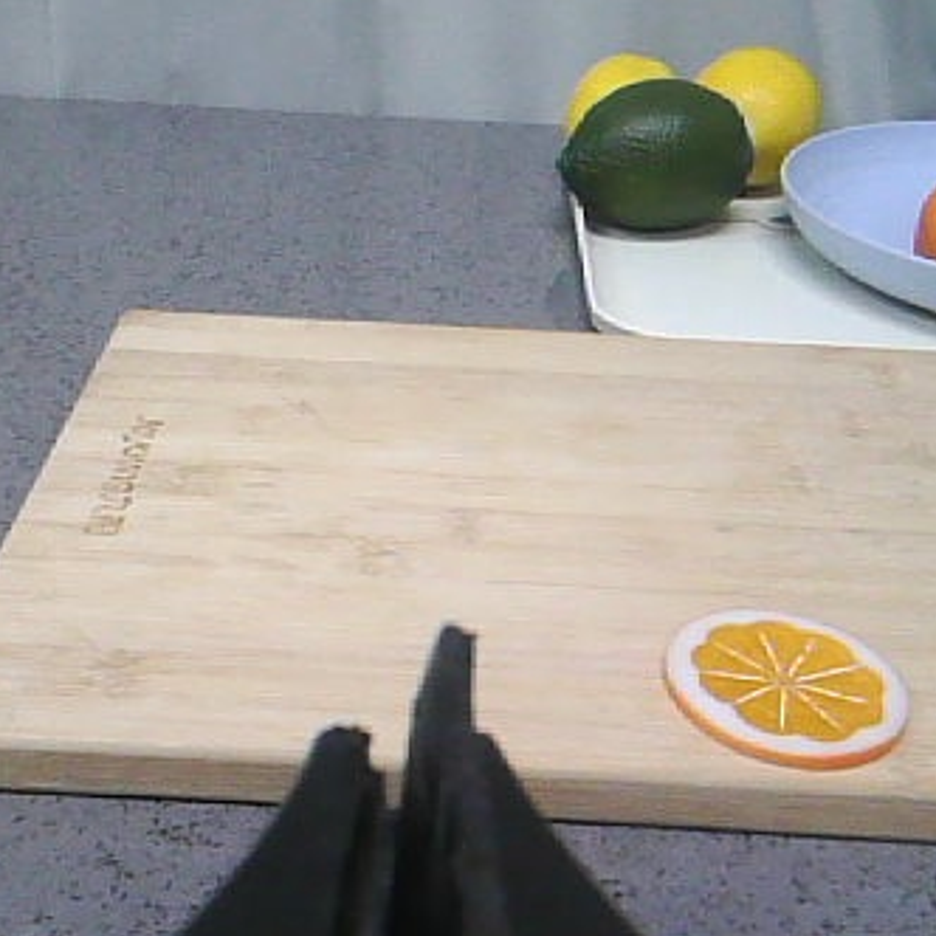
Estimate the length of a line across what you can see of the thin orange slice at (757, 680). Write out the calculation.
Actual size ~ 5.8 cm
Edges: (666, 654), (907, 723)
Size in the image = sqrt((907 - 666)**2 + (723 - 654)**2) = 251 px
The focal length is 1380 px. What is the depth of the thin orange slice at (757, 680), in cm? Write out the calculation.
Distance = focal length * actual size / size in the image = 1380 * 5.8 / 251 = 31.9 cm
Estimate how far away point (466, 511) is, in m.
0.409
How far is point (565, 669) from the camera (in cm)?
34.8
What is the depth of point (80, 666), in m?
0.340
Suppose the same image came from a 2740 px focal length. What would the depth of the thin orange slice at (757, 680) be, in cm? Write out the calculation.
Distance = focal length * actual size / size in the image = 2740 * 5.8 / 251 = 63.3 cm
